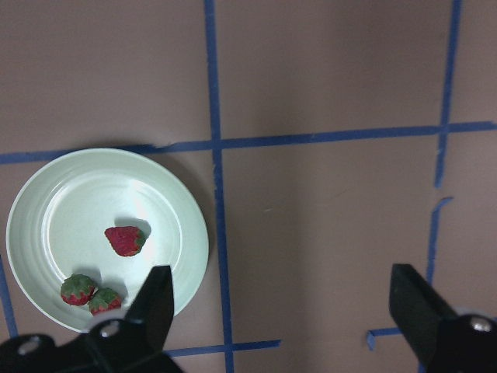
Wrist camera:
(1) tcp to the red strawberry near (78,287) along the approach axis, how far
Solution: 0.184 m
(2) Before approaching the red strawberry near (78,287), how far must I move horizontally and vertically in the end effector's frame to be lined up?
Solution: 0.193 m to the left, 0.106 m down
